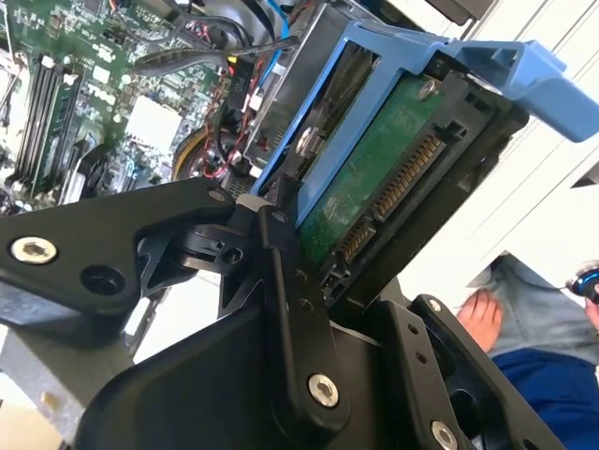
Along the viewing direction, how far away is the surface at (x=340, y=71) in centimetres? about 16.6 cm
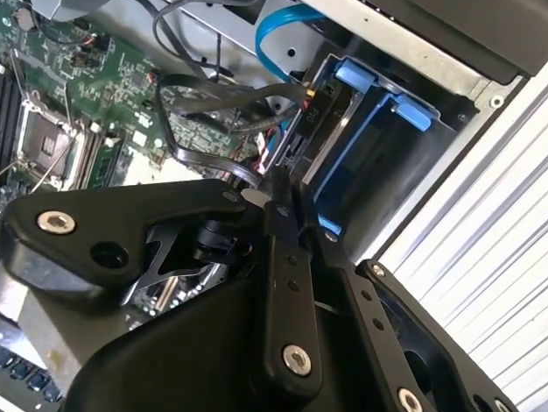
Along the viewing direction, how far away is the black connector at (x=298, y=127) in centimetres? about 17.4 cm
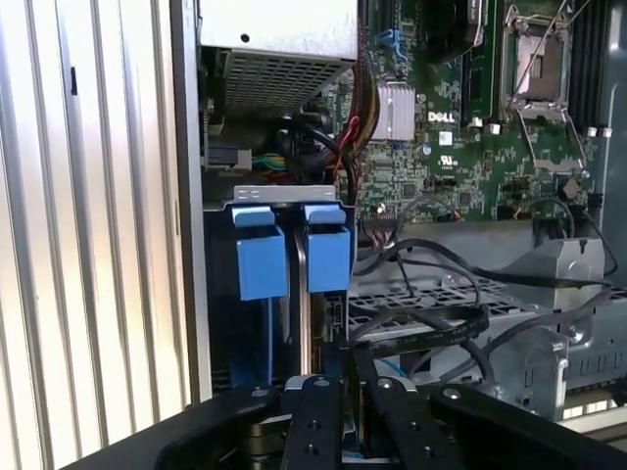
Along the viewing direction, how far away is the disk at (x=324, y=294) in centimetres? about 18.0 cm
